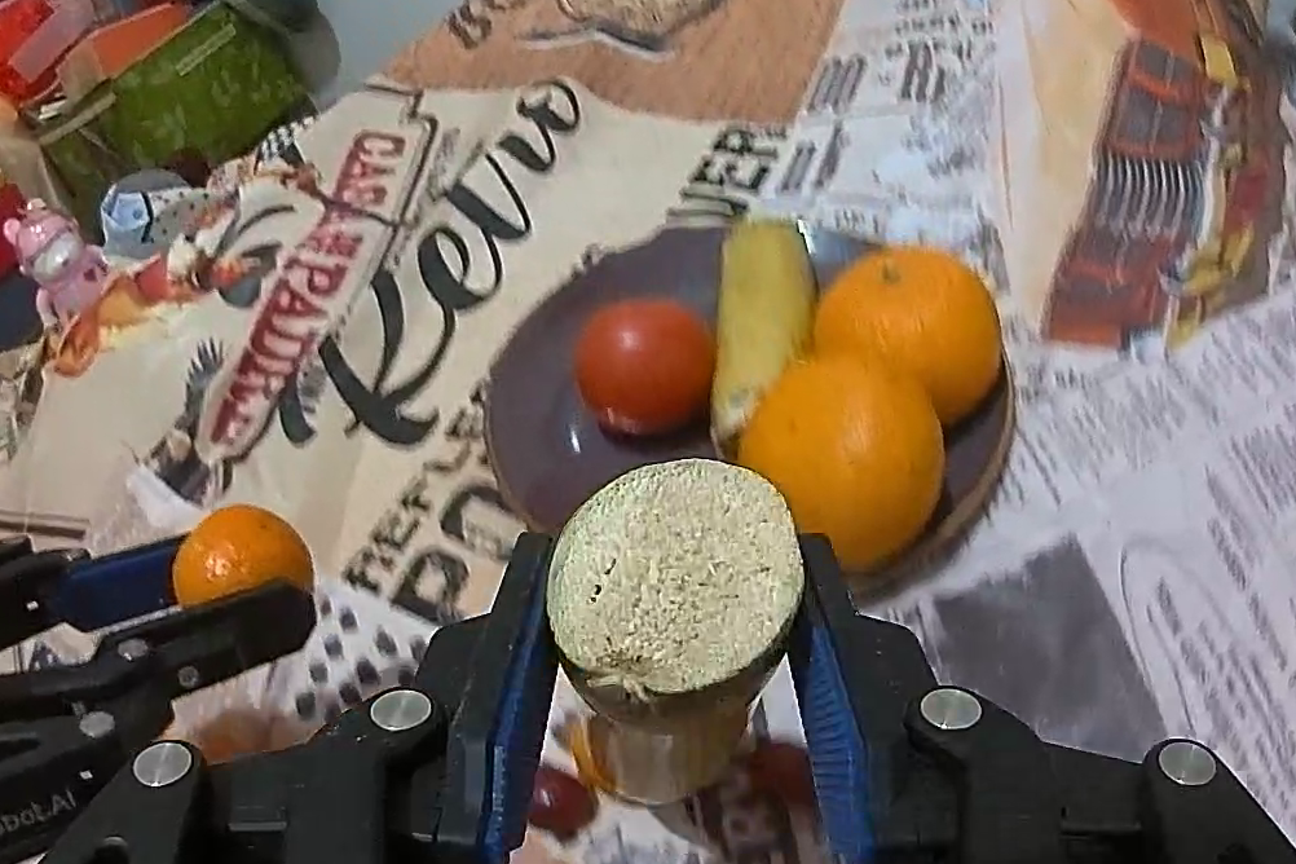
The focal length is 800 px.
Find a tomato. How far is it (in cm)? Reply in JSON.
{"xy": [648, 352], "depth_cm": 27.0}
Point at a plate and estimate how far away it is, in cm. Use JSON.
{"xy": [547, 450], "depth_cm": 28.9}
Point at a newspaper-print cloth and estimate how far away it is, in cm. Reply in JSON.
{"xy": [1238, 538], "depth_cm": 20.8}
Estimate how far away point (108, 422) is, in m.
0.366
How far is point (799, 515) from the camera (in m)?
0.214
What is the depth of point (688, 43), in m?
0.514
